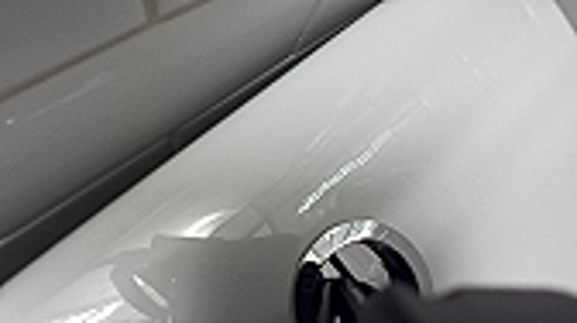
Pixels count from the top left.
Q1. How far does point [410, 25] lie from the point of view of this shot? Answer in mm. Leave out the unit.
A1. 183

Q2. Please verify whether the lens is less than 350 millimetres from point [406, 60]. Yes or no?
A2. yes

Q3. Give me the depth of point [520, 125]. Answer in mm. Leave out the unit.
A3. 185

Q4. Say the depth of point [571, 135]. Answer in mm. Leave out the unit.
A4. 185

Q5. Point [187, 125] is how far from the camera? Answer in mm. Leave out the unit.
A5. 163

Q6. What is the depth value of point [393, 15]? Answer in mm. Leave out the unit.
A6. 182

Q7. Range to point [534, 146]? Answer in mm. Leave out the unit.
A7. 184

